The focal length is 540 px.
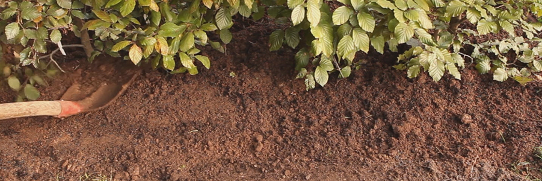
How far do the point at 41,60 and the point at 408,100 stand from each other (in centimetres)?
212

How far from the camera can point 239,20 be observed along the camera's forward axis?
11.8 ft

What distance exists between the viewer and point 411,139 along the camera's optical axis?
8.96ft

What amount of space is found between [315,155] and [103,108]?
1206 mm

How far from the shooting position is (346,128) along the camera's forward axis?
9.23ft

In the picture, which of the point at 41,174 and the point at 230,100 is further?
the point at 230,100

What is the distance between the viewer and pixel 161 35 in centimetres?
255

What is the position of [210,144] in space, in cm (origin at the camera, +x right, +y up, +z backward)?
(-31, -28, -274)

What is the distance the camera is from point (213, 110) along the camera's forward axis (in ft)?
9.72

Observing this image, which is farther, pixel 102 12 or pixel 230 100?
pixel 230 100

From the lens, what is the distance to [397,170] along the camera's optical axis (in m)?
2.53

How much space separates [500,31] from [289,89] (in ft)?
4.81

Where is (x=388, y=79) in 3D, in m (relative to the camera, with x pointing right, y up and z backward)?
(0.66, 0.06, -3.04)

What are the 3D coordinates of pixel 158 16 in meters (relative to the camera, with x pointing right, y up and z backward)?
(-0.55, 0.36, -2.60)

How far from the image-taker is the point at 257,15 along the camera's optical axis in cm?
283

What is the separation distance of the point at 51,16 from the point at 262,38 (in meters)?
1.36

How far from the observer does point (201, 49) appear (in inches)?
129

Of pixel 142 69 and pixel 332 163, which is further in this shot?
pixel 142 69

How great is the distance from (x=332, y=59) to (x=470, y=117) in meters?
0.79

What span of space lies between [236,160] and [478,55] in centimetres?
152

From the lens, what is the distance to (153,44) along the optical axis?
2524 mm
